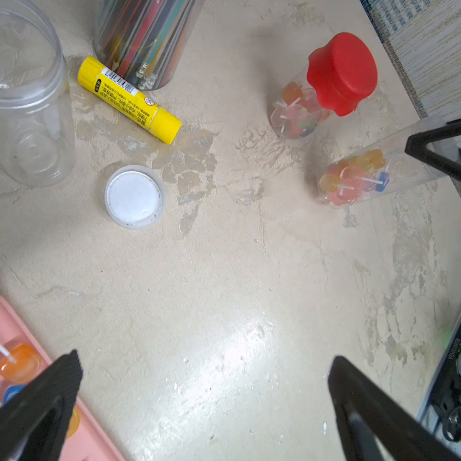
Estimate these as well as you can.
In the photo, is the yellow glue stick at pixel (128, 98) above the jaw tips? Yes.
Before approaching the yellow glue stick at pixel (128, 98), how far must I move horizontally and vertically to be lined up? Move 6.9cm to the left and 7.7cm up.
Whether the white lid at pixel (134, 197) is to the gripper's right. no
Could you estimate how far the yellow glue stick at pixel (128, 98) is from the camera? Around 23.1cm.
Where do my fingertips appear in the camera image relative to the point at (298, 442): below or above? In the camera image, the fingertips are above the point at (298, 442).
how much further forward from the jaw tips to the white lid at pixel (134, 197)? 16.2cm from the fingertips.
